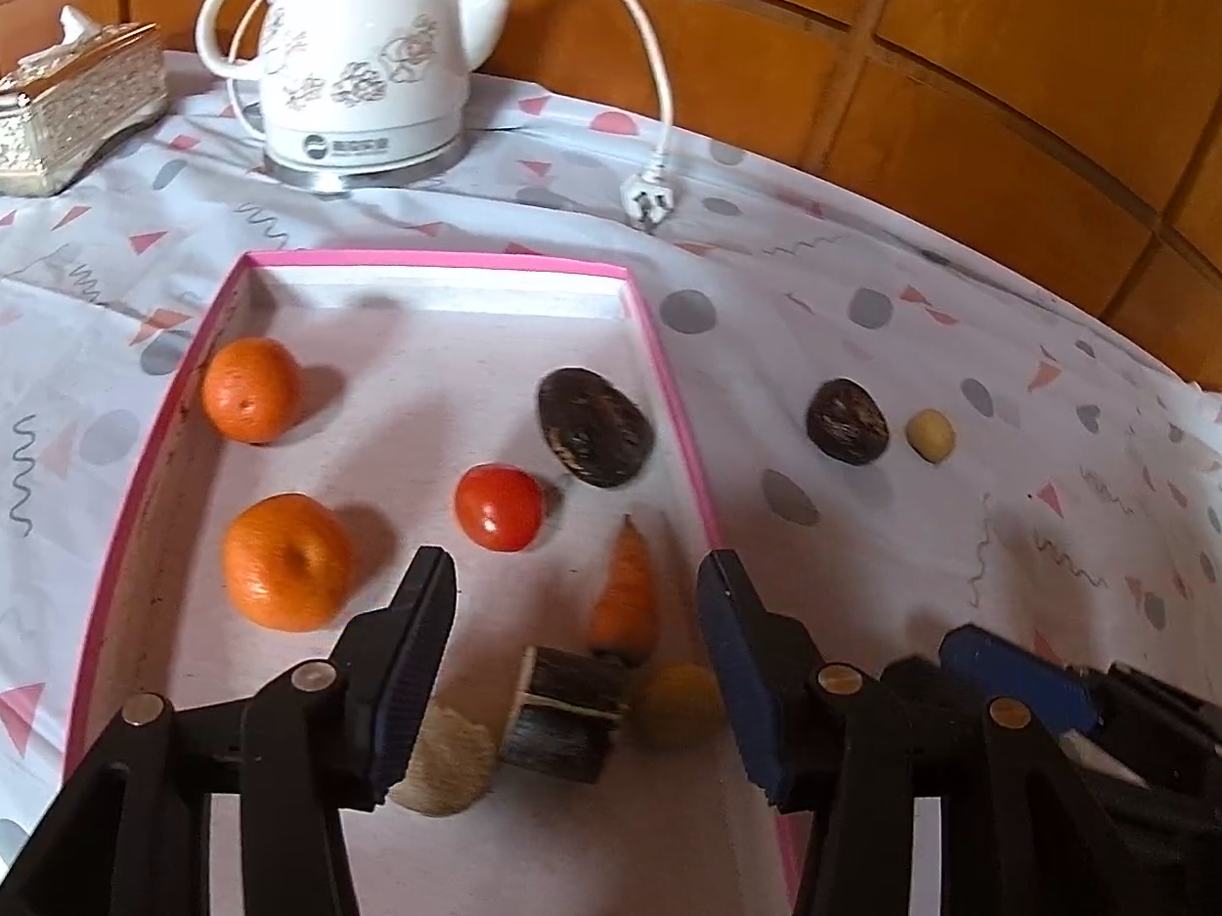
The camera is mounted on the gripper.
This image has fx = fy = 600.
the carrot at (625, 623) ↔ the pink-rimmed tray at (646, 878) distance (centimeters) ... 8.0
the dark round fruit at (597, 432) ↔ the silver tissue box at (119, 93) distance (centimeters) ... 50.0
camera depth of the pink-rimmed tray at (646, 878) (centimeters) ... 12.9
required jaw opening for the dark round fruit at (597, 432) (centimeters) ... 4.7
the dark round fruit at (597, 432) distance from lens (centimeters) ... 20.6
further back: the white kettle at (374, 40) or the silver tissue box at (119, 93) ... silver tissue box
